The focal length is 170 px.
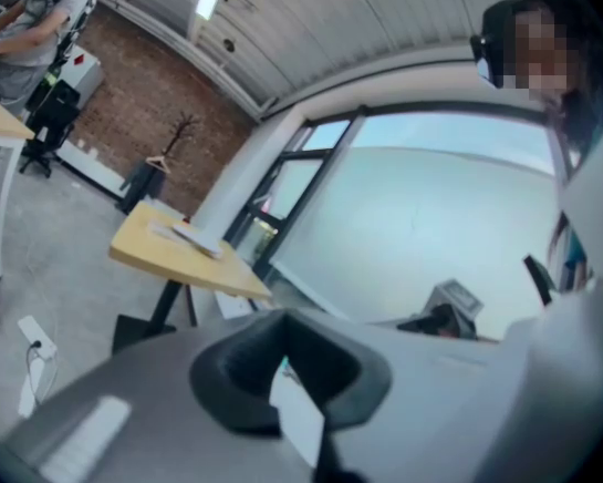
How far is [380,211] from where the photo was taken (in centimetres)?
105.5

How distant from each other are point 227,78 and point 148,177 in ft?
6.476

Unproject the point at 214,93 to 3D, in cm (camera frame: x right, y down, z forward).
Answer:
(-146.0, -255.1, 199.6)

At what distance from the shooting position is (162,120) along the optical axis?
1691mm

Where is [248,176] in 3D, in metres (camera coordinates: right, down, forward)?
(-0.657, -0.810, 1.912)

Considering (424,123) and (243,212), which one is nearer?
(424,123)

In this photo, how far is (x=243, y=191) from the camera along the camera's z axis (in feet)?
6.378

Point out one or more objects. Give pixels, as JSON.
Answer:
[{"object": "person", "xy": [33, 28]}]

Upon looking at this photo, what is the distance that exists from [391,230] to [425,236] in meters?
0.202

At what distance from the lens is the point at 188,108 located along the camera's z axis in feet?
6.114

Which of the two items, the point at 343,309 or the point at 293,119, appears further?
the point at 293,119

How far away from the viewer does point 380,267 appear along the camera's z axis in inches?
36.64

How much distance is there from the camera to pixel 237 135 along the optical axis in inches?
101.04

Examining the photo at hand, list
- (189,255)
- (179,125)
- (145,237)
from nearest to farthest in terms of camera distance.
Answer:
(145,237) → (189,255) → (179,125)

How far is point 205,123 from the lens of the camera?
7.026 ft

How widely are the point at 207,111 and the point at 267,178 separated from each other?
179.9 centimetres

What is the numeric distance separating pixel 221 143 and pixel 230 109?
0.677m

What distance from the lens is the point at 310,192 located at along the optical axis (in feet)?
4.522
